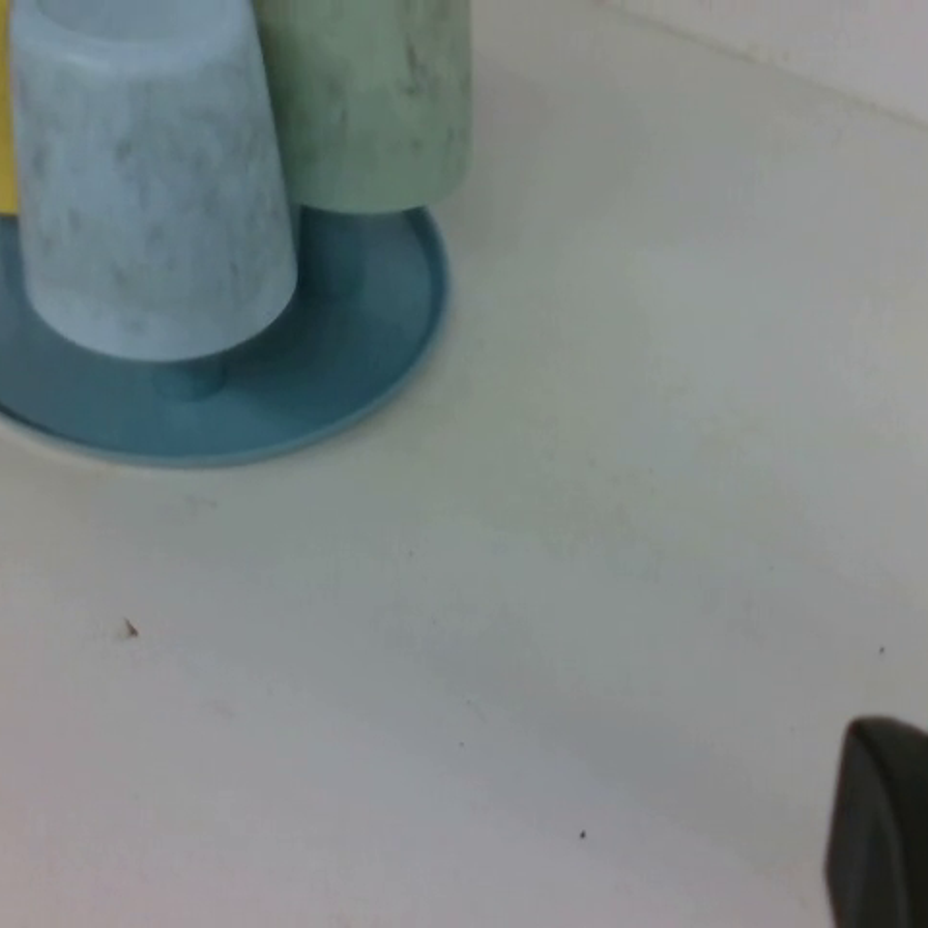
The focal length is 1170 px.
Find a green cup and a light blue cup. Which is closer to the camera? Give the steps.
Green cup: at (370, 76), depth: about 35.5 cm
Light blue cup: at (155, 213), depth: about 31.9 cm
Compare the depths: 31.9 < 35.5
Closer to the camera: light blue cup
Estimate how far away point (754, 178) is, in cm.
50.6
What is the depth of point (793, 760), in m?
0.342
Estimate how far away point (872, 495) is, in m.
0.405
